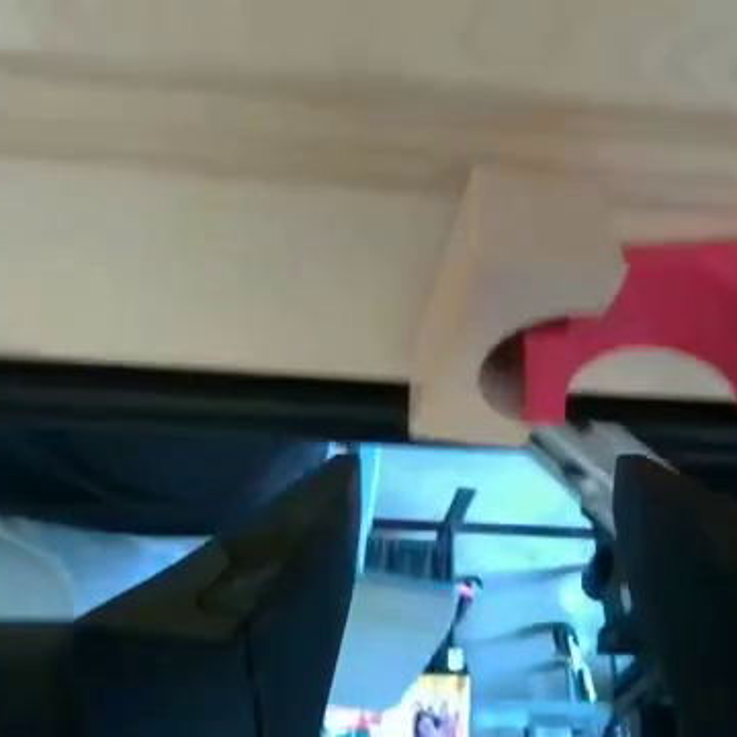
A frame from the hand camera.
Along the gripper's pointing direction, the red block at pixel 678,326 lies ahead of the fingertips by 47 millimeters.
For a straight-on approach to the red block at pixel 678,326, shift the end effector 44 millimeters right and 13 millimeters up.
